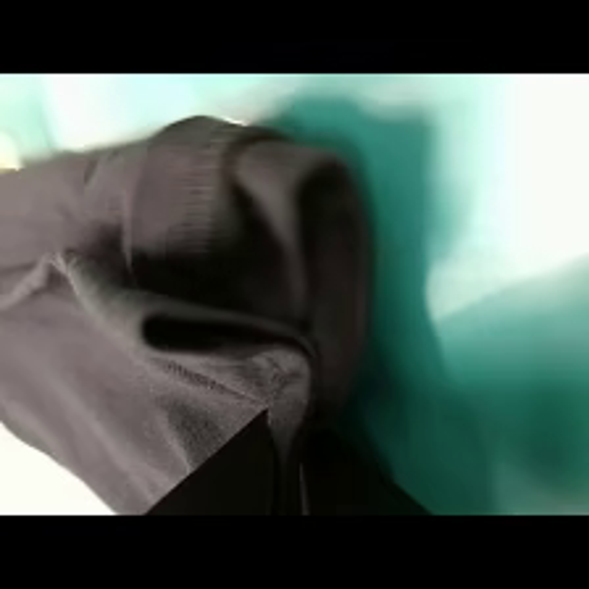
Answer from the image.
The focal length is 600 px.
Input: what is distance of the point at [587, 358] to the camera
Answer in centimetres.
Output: 11.8
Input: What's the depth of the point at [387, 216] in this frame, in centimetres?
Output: 13.7
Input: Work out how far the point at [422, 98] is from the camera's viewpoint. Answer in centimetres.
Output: 12.1
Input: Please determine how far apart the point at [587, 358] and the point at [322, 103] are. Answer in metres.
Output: 0.079
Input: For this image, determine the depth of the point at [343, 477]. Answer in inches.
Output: 4.7
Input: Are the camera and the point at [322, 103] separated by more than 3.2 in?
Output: yes
